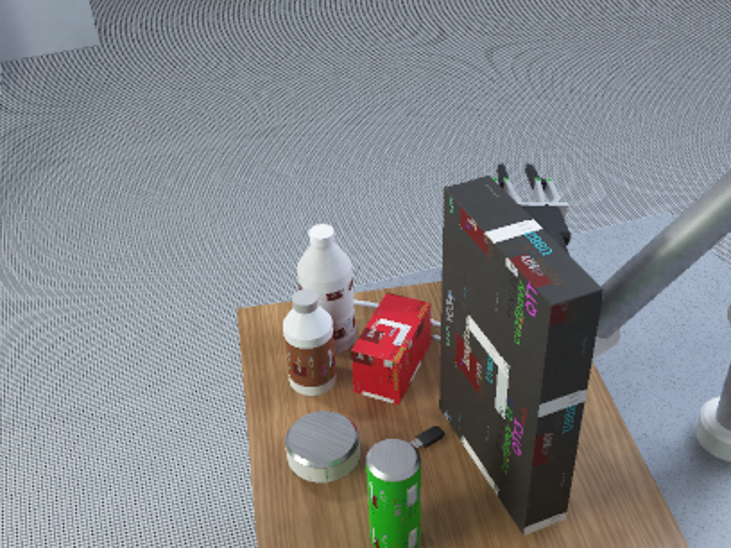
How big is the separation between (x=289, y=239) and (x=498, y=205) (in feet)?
5.259

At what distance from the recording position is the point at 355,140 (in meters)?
2.840

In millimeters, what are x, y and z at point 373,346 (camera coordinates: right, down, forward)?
(10, 87, 1096)

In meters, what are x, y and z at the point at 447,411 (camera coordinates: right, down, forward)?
(0.097, 0.163, 1.088)

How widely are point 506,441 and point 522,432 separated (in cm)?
4.9

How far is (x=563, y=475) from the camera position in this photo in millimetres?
929

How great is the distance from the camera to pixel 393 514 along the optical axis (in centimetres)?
90.1

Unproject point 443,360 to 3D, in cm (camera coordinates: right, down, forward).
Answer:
(8.9, 10.0, 105.2)

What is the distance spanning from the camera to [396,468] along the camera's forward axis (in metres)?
0.875

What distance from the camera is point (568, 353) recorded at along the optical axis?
32.07 inches

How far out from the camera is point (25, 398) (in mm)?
2020

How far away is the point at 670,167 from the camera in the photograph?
2.651m

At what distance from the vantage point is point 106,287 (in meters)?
2.319

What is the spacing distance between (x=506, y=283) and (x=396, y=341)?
0.948ft

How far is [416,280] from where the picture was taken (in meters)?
1.310

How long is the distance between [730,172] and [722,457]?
34.9cm
